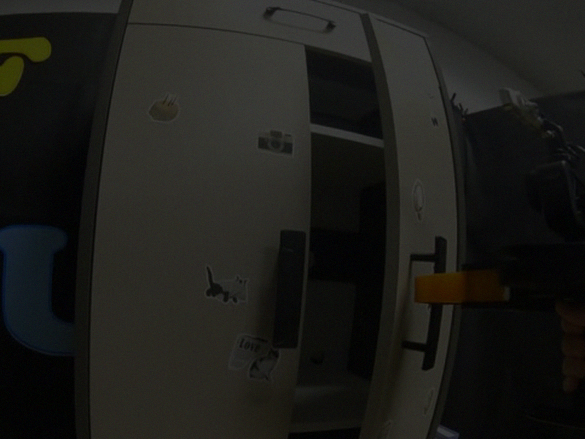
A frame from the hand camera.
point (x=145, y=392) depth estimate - 377 mm
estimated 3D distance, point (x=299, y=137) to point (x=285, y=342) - 293 mm
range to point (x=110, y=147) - 410 mm
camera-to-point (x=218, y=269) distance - 432 mm
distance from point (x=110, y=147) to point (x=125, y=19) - 255 mm
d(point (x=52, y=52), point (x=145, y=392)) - 918 mm
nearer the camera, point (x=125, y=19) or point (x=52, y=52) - Point (x=125, y=19)
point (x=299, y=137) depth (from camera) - 505 mm
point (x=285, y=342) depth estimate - 415 mm
